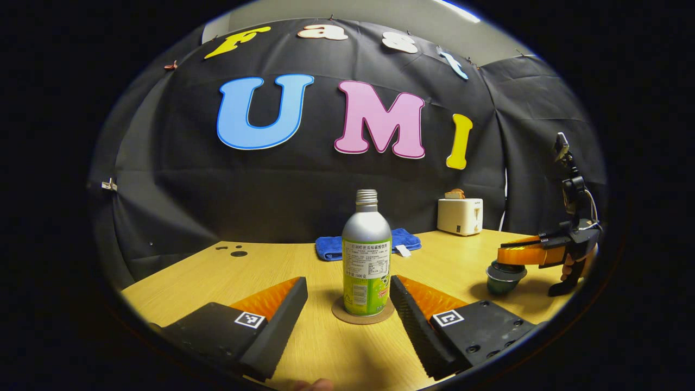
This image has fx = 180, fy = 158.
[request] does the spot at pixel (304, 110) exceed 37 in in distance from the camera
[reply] no
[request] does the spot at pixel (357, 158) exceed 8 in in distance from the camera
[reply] yes
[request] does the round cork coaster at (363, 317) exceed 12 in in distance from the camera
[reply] no
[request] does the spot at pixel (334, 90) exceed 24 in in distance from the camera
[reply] no
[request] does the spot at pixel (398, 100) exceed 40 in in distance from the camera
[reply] no
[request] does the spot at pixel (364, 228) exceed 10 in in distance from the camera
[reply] no
